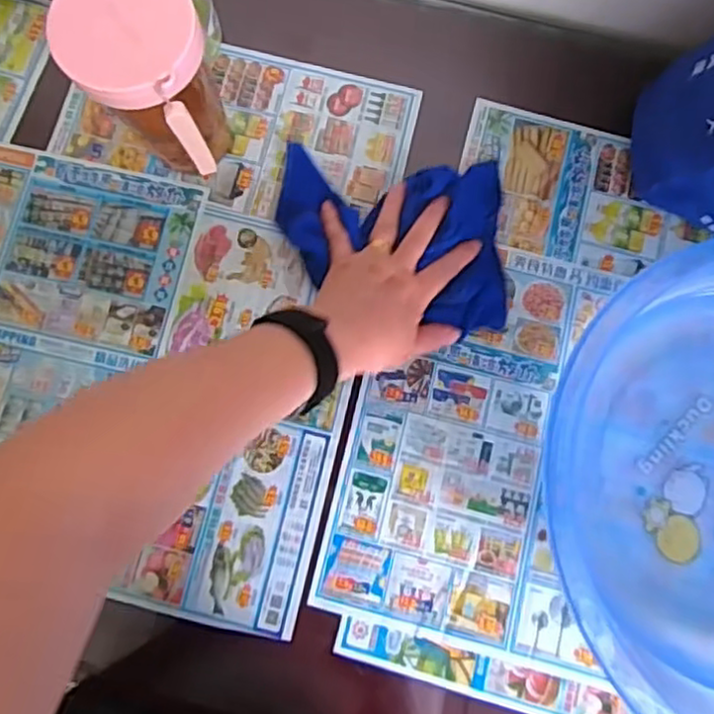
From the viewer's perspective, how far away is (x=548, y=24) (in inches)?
22.85

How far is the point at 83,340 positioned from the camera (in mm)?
551

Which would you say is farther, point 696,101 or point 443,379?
point 443,379

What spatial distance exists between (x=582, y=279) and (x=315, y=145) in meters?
0.24

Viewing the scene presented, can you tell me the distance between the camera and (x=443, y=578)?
554mm

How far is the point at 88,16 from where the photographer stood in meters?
0.35

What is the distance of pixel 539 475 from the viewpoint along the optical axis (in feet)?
1.81

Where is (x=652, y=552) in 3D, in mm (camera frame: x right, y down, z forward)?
(211, 131, 538)

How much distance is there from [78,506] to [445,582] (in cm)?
33.0

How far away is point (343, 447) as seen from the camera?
551mm

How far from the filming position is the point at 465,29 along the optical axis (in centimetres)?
59.1

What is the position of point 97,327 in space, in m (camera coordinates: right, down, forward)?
(-0.206, -0.028, 0.551)

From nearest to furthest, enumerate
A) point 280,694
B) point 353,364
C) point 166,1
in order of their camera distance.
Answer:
point 166,1 < point 353,364 < point 280,694

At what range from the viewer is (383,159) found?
55.6cm

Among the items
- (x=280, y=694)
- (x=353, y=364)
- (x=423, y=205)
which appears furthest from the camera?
(x=280, y=694)

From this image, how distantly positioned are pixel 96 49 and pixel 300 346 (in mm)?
204

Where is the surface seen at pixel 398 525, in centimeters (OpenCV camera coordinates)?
(3.0, 11.7, 55.3)

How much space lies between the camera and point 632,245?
55.9cm

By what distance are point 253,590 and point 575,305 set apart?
0.33m

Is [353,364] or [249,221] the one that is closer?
[353,364]

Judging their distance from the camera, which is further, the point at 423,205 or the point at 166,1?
the point at 423,205

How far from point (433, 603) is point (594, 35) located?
49.6 centimetres

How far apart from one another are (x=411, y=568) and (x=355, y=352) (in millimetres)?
189
